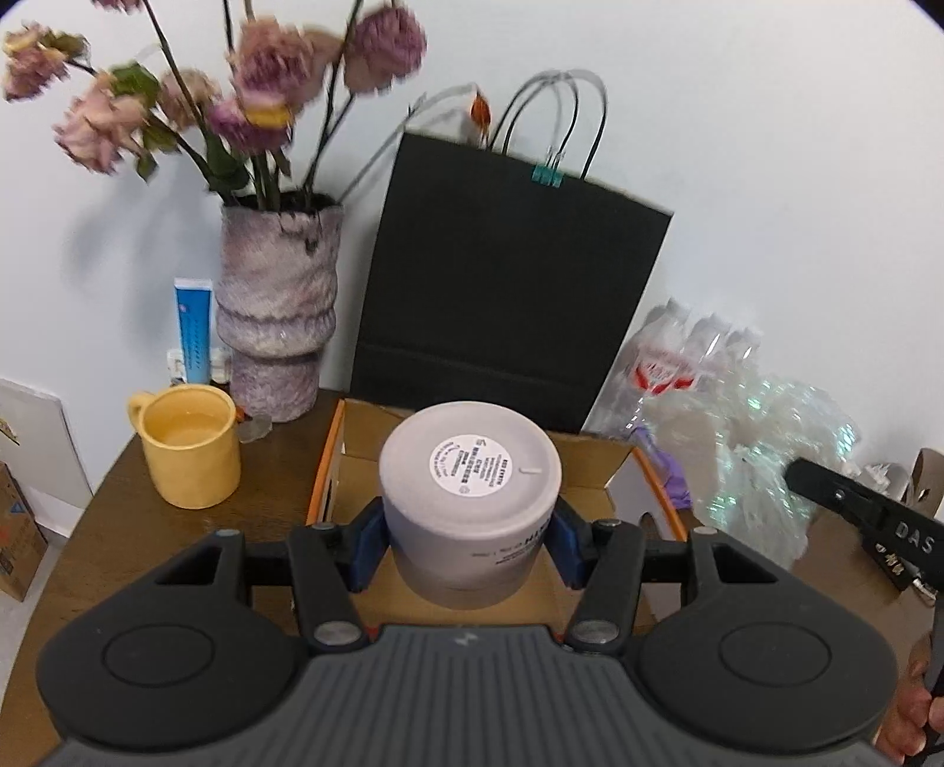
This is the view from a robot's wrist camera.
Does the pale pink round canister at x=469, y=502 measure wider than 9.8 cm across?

No.

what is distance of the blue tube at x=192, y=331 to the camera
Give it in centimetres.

41.5 cm.

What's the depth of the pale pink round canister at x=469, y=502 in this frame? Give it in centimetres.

11.2 cm.

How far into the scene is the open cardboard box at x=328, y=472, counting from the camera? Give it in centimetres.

34.7 cm.

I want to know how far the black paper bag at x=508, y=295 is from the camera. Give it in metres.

0.394 m.

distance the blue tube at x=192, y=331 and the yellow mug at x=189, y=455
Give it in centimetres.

17.7 cm.

